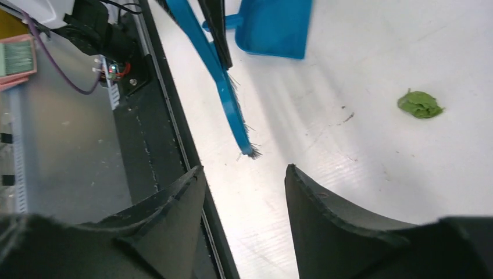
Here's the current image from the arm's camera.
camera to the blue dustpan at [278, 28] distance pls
Depth: 39.4 centimeters.
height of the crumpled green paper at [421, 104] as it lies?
It's 2.6 centimeters tall.
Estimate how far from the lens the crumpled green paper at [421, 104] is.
It's roughly 27.5 centimeters from the lens.
